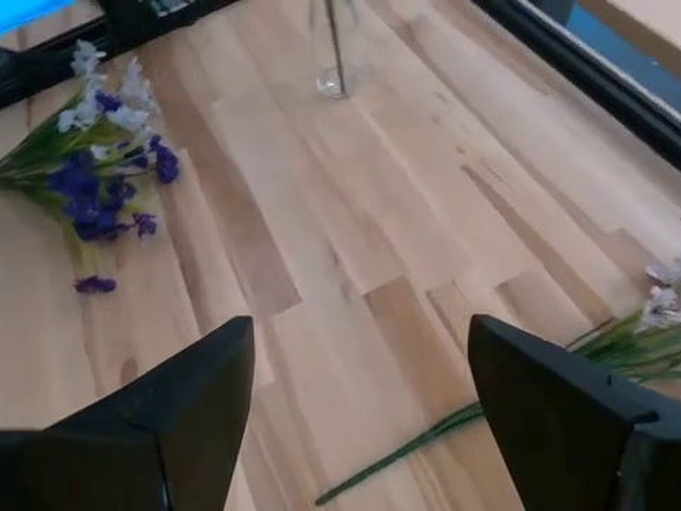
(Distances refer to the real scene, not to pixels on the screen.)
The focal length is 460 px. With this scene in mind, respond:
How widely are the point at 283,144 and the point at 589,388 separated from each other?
43.4 cm

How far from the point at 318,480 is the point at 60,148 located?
44.8cm

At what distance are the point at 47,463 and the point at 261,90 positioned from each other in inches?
20.79

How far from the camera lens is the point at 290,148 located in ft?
1.53

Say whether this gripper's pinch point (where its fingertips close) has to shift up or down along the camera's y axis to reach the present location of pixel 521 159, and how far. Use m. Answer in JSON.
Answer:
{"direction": "up", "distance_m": 0.104}

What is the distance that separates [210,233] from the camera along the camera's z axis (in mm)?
430

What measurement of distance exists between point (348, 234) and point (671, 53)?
368 millimetres

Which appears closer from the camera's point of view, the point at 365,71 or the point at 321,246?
the point at 321,246

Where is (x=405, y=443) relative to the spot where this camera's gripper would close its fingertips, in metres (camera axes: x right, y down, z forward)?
(0.037, 0.108, 0.203)

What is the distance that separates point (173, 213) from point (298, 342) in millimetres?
193

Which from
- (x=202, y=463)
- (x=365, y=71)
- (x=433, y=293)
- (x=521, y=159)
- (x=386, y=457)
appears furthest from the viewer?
(x=365, y=71)

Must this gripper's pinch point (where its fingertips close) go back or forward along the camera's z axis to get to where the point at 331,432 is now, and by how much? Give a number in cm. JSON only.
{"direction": "forward", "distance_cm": 21.4}

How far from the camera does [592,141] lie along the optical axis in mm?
411

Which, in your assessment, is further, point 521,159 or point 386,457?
point 521,159

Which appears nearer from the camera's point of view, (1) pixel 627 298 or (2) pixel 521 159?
(1) pixel 627 298

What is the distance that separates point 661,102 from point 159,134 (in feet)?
1.62

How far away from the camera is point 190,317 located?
38.8 centimetres

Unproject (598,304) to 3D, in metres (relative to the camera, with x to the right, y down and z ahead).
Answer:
(0.185, 0.035, 0.339)

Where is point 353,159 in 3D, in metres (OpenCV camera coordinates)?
(0.012, -0.092, 0.446)

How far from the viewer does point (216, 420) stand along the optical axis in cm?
7.6

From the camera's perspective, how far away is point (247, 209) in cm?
43.7

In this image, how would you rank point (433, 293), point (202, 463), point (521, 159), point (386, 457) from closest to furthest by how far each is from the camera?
point (202, 463)
point (386, 457)
point (433, 293)
point (521, 159)

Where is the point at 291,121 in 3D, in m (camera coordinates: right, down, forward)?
(-0.052, -0.141, 0.486)

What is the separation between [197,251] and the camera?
1.384 feet

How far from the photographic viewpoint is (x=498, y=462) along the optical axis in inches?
11.74

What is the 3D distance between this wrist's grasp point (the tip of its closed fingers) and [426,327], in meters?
0.25

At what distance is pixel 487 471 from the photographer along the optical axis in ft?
0.97
